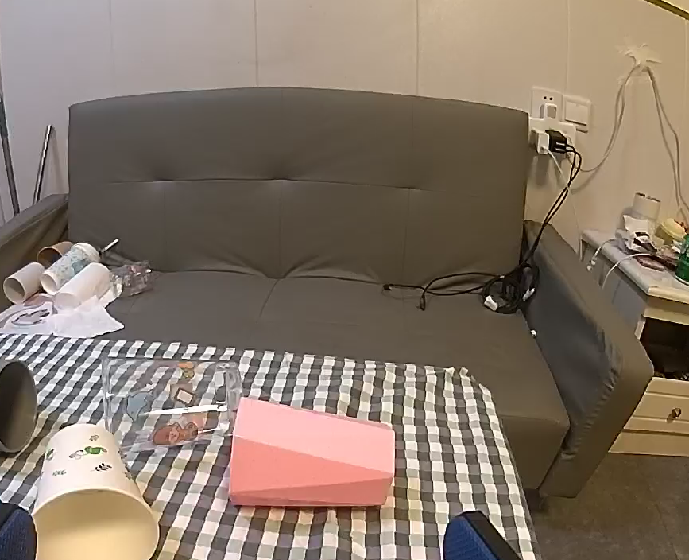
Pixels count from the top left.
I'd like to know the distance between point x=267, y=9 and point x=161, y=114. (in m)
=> 0.376 m
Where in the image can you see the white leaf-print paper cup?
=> x=91, y=502
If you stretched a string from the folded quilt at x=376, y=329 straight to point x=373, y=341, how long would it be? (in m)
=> The camera can't see the folded quilt from here.
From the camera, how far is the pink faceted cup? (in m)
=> 0.263 m
